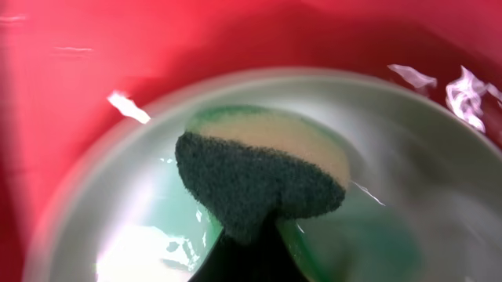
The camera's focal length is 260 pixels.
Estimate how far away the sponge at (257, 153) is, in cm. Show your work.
Real size ≈ 4.4 cm
Endpoints: (238, 105), (284, 218)
Size in pixels = √((284 - 238)² + (218 - 105)²) = 122 px
Distance = focal length · real size / size in pixels = 260 · 4.4 / 122 = 9.4 cm
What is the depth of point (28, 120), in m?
0.10
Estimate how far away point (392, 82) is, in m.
0.10
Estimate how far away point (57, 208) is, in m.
0.10
